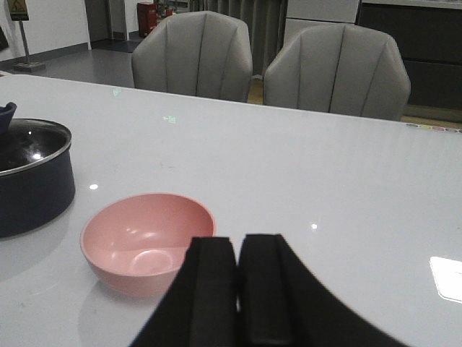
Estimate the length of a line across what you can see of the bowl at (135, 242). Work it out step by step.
Real size: about 13.1 cm
Edge pixels: (104, 282), (178, 195)
Size in the image = sqrt((178 - 104)^2 + (282 - 195)^2) = 114 px
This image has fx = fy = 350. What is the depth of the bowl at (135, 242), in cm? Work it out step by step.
Depth = focal length * real size / size in the image = 350 * 13.1 / 114 = 40.2 cm
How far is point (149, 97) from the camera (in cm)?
95.3
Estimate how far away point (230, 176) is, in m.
0.59
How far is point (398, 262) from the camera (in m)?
0.43
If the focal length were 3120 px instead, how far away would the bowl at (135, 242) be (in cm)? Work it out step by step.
Depth = focal length * real size / size in the image = 3120 * 13.1 / 114 = 358.5 cm
